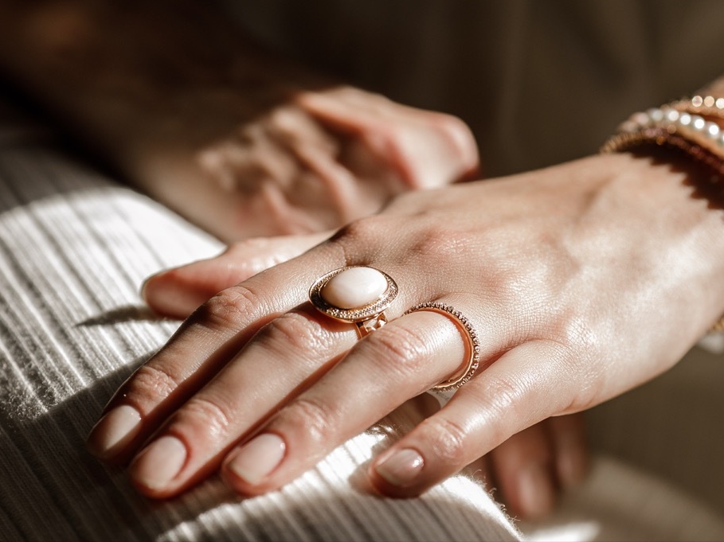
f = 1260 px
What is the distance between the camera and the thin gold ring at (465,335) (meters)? 0.282 meters, roughly.
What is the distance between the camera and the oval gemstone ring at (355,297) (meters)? 0.276 meters, roughly.
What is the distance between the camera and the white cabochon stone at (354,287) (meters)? 0.277 meters, roughly.
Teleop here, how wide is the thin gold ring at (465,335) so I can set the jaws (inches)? roughly 0.7 inches
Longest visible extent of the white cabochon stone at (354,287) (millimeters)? 14 millimeters, roughly.
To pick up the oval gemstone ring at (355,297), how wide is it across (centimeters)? 1.9 centimeters wide.
